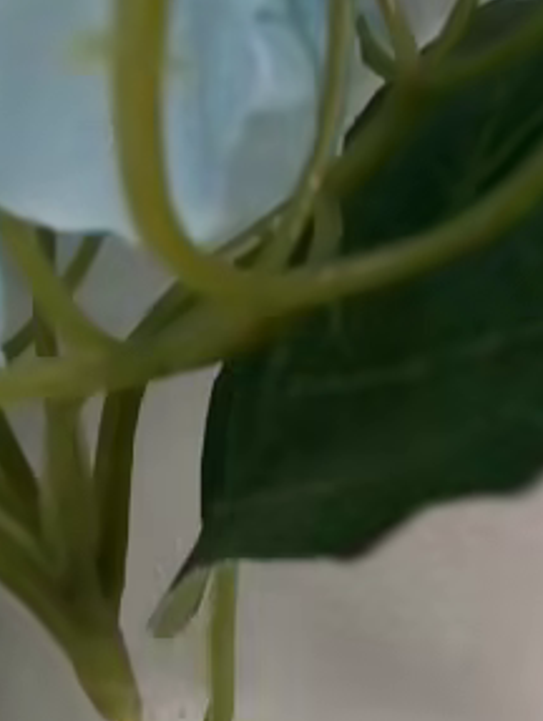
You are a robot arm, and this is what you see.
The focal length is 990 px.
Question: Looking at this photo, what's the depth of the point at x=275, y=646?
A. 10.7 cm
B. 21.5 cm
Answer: A. 10.7 cm

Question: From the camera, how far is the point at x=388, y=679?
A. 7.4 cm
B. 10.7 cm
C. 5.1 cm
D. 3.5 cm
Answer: B. 10.7 cm

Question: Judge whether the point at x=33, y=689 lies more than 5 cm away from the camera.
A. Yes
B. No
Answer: A. Yes

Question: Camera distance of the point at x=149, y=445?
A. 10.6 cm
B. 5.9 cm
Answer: A. 10.6 cm

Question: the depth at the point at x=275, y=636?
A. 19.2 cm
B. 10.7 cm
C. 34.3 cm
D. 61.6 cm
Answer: B. 10.7 cm

